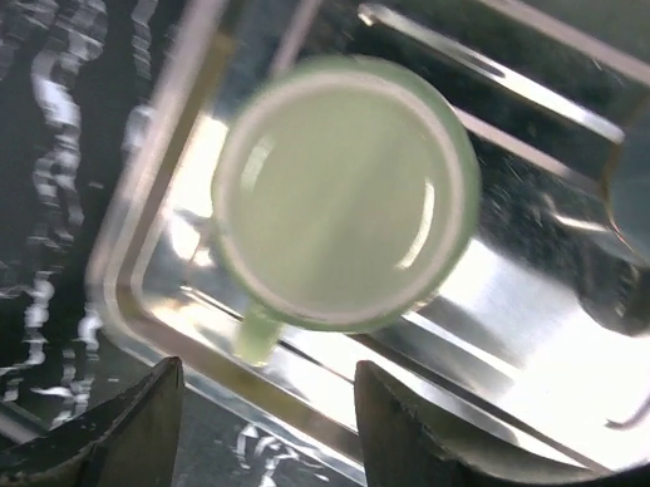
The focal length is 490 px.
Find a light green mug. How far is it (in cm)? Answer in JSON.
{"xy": [345, 191], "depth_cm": 14.1}
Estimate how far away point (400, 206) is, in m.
0.138
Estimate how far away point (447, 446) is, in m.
0.082
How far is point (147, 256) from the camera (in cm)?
25.3
